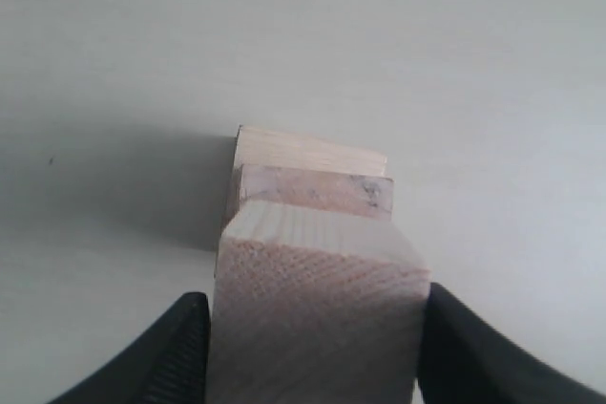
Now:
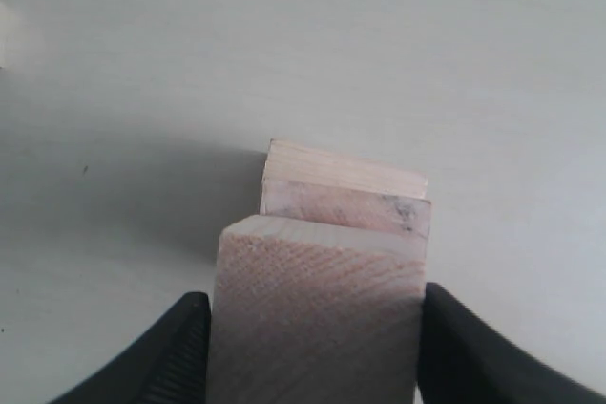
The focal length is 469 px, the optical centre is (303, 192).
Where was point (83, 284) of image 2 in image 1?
[57, 280]
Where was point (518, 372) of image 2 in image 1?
on the gripper
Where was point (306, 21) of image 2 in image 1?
[268, 9]
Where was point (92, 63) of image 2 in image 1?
[50, 56]
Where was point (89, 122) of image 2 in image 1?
[51, 117]
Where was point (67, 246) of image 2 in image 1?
[37, 244]
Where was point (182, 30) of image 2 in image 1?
[143, 20]
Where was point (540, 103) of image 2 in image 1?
[491, 85]
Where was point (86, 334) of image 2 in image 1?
[63, 330]
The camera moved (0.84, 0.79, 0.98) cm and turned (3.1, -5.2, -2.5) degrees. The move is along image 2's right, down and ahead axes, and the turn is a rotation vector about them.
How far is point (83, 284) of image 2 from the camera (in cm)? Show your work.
Same point in image 1: (57, 280)
Lens distortion: small
Corrected for the turn = (57, 280) rotated by (-3.1, 5.2, 2.5) degrees = (103, 293)
Shift in x = 103 - 83 = 20 px
Pixels from centre = 103 - 303 = -200 px
Depth = (focal length · move right - pixels from centre · move ahead) / shift = (469 · 0.84 - (-200) · 0.98) / 20 = (393.96 - (-196)) / 20 = 589.96 / 20 = 29.5 cm
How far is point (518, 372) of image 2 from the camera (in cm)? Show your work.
Same point in image 1: it moves with the camera, so can't triangulate
Estimated depth ≈ 7.7 cm
